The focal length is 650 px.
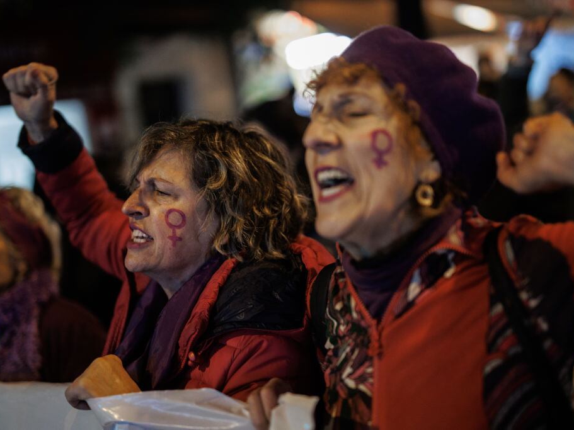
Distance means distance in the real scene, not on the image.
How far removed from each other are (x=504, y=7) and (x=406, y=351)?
11.1 meters

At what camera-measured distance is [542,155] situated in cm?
143

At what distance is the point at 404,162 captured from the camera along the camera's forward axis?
1.58 m

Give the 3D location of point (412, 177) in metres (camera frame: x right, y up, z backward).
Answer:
(0.31, 0.09, -1.60)

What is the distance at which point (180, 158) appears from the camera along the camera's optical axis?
7.46ft

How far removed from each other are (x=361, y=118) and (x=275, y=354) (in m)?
0.78

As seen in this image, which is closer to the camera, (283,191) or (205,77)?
(283,191)

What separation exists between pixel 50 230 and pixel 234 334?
1531 mm

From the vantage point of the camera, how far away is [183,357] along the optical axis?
2.01 meters

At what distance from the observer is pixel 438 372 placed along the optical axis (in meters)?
1.49

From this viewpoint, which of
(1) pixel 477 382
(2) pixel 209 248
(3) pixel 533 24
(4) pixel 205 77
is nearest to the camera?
(1) pixel 477 382

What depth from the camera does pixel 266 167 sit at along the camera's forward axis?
238 cm

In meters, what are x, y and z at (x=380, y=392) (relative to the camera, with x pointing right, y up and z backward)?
(0.22, -0.42, -1.54)

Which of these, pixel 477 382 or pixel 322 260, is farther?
pixel 322 260

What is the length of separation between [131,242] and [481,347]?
1.32 meters

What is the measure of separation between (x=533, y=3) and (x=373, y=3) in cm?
354

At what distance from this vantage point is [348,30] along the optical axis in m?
9.52

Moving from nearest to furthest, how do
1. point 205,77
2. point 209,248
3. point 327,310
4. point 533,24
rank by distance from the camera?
1. point 327,310
2. point 209,248
3. point 533,24
4. point 205,77

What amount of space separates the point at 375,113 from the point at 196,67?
11.5 metres

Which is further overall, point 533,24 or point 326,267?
point 533,24

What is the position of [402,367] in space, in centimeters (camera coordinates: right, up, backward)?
(27, -36, -152)

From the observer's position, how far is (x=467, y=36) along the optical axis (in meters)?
10.9

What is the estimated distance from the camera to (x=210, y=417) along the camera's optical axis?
183 centimetres
